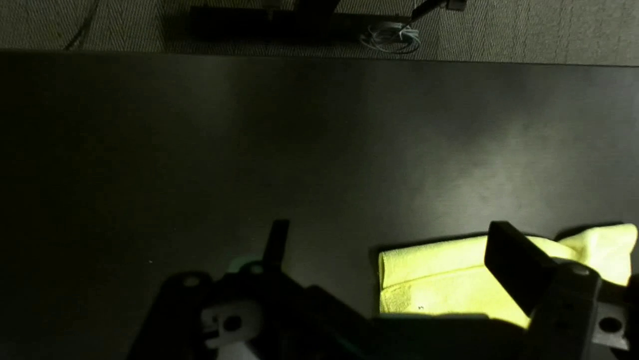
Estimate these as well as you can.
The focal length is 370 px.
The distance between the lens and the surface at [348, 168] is 0.422 m.
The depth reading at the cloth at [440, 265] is 0.447 m.
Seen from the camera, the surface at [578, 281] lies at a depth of 0.108 m.
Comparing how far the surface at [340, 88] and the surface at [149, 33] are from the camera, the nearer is the surface at [340, 88].
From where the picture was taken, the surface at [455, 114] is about 0.428 m away.
